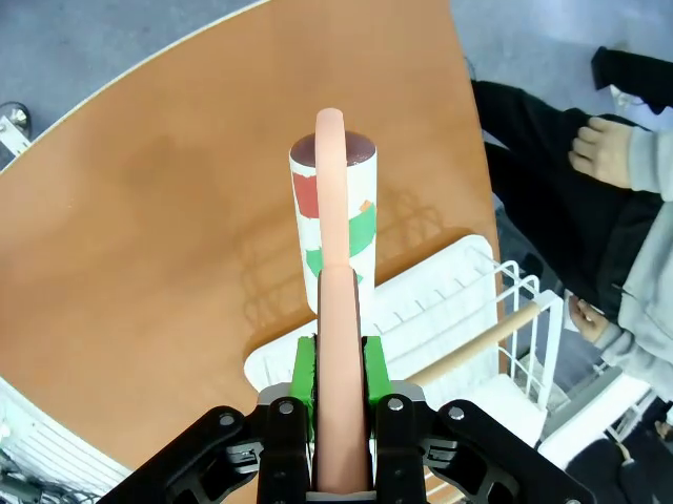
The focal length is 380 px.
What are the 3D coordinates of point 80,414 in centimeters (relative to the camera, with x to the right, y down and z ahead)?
(-30.5, 18.8, 35.7)

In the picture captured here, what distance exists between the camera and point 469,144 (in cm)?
36.2

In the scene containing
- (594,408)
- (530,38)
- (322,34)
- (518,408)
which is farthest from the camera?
(530,38)

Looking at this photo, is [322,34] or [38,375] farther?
[38,375]

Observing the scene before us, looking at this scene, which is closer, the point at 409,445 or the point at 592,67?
the point at 409,445

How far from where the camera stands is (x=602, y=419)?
1.084 meters

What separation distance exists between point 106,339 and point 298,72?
12.09 inches

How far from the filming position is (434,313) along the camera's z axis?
46.8 cm

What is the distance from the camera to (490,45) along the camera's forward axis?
1182 mm

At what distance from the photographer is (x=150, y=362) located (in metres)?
0.358

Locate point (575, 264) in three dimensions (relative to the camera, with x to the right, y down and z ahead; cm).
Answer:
(44.9, 1.2, 61.4)

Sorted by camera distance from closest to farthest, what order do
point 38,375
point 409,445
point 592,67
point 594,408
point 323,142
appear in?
point 409,445 → point 323,142 → point 38,375 → point 594,408 → point 592,67

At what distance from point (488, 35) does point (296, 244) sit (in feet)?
4.236

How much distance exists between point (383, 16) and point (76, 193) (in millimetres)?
293

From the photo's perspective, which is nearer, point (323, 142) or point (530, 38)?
point (323, 142)

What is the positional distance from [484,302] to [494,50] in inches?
45.86

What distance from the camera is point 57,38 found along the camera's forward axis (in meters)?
0.729

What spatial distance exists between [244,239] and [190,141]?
0.100m

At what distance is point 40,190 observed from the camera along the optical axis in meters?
0.242

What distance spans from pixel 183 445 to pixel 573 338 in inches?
111.78

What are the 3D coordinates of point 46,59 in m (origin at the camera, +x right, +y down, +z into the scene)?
(-0.817, -0.563, 0.744)

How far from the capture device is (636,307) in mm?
476

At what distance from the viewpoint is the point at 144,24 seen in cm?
81.6
